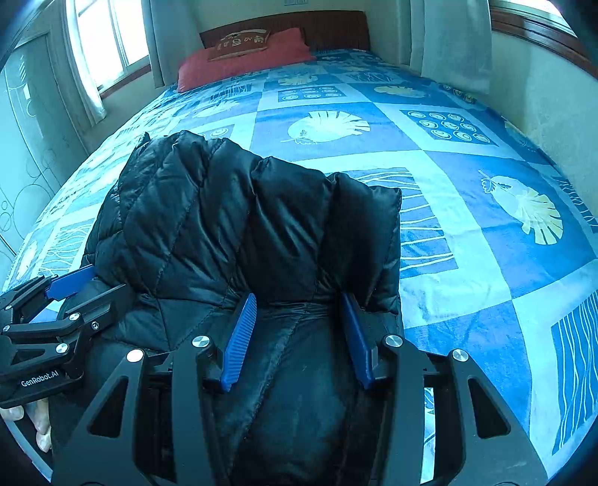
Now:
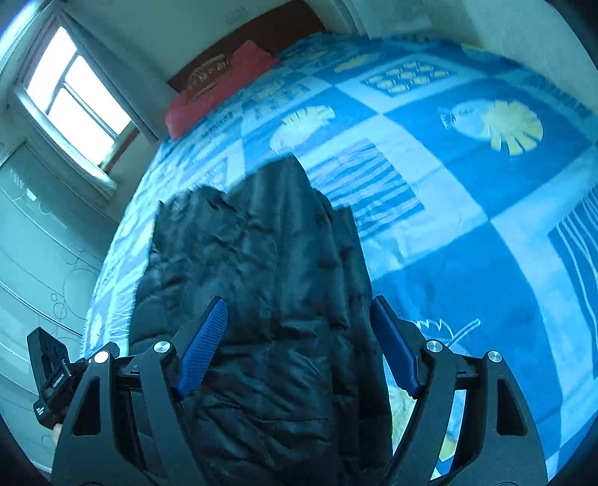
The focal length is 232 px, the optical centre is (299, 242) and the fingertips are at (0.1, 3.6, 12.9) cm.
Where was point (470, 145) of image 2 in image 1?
[505, 220]
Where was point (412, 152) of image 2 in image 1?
[453, 203]
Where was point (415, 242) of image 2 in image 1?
[443, 301]
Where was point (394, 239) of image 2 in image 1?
[423, 290]
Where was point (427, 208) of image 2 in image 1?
[460, 267]
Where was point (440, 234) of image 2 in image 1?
[469, 300]
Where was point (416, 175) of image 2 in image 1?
[454, 228]
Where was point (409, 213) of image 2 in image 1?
[442, 267]
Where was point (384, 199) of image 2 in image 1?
[418, 241]
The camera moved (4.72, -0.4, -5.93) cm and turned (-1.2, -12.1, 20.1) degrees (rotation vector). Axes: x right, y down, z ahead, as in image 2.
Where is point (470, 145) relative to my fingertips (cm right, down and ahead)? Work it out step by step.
In image 1: (505, 220)
Lens distortion: too large to triangulate
Estimated depth ≈ 18.7 cm
Right of the camera ≈ 18.9 cm
Down from the camera ≈ -10.6 cm
From the fingertips = (right, down, depth) - fingertips = (18.9, -10.6, 18.7) - (0.1, 3.6, 12.9) = (18.8, -14.2, 5.8) cm
Between the fingers? no
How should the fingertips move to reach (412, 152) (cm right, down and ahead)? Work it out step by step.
In image 1: (453, 203)
Lens distortion: too large to triangulate
Estimated depth ≈ 22.6 cm
Right of the camera ≈ 12.8 cm
Down from the camera ≈ -10.2 cm
From the fingertips = (right, down, depth) - fingertips = (12.8, -10.2, 22.6) - (0.1, 3.6, 12.9) = (12.7, -13.8, 9.7) cm
Between the fingers? no
